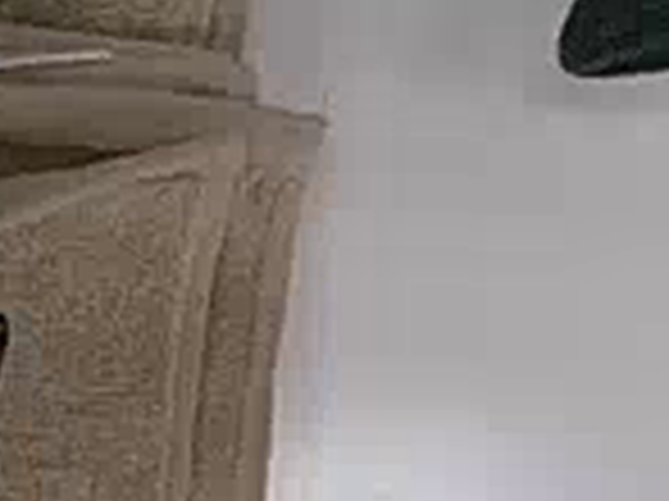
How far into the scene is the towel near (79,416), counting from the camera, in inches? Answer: 10.5 in
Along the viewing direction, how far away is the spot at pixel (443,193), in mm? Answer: 334 mm
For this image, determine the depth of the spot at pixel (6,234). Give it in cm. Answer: 24.1 cm
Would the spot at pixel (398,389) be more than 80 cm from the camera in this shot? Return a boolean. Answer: false
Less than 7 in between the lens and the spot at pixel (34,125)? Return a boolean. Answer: false
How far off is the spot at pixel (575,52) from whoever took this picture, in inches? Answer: 11.1 in
